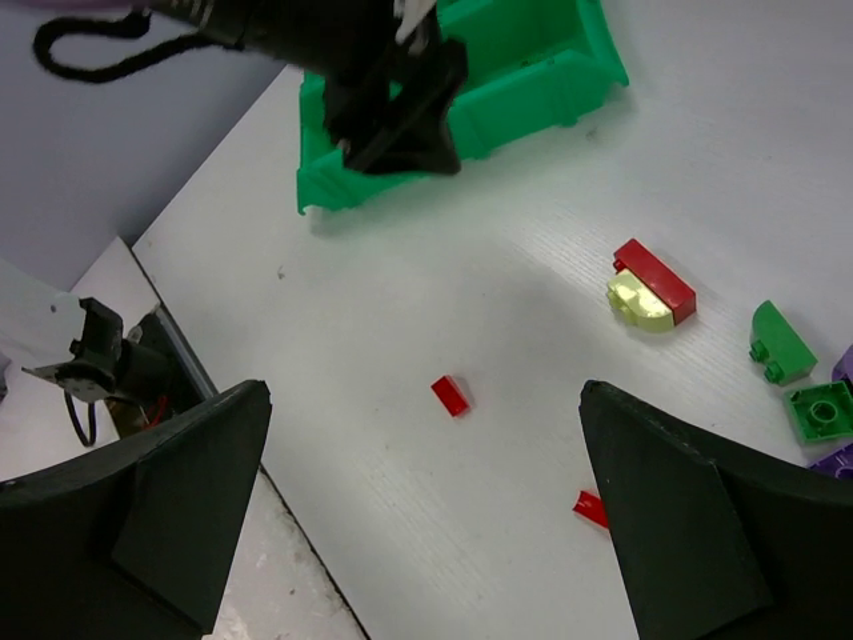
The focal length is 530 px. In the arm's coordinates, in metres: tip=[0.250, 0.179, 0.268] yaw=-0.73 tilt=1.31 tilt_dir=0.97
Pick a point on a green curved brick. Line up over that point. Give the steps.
Green curved brick: pixel (777, 347)
Going straight down, the gripper lands at: (590, 491)
Offset right in the image ≈ 0.130 m
Offset up in the image ≈ 0.076 m
Image right, in the arm's axes = (cos(yaw), sin(yaw)) = (cos(-0.73), sin(-0.73)) = (0.745, -0.667)
Image up, in the arm's axes = (-sin(yaw), cos(yaw)) = (0.667, 0.745)
Move = offset right * image right + offset up * image up = 0.130 * (0.745, -0.667) + 0.076 * (0.667, 0.745) = (0.148, -0.030) m
Target = tip + move = (0.250, 0.179) + (0.148, -0.030) = (0.398, 0.149) m
Length of the move = sqrt(0.148^2 + (-0.030)^2) = 0.151 m
Lined up to begin with (within 0.02 m)? 0.151 >= 0.02, so no
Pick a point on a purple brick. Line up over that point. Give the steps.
Purple brick: pixel (833, 463)
Going straight down, the gripper lands at: (590, 491)
Offset right in the image ≈ 0.142 m
Offset up in the image ≈ 0.006 m
Image right, in the arm's axes = (cos(yaw), sin(yaw)) = (cos(-0.73), sin(-0.73)) = (0.745, -0.667)
Image up, in the arm's axes = (-sin(yaw), cos(yaw)) = (0.667, 0.745)
Move = offset right * image right + offset up * image up = 0.142 * (0.745, -0.667) + 0.006 * (0.667, 0.745) = (0.110, -0.090) m
Target = tip + move = (0.250, 0.179) + (0.110, -0.090) = (0.360, 0.089) m
Length of the move = sqrt(0.110^2 + (-0.090)^2) = 0.142 m
Lined up to begin with (within 0.02 m)? 0.142 >= 0.02, so no
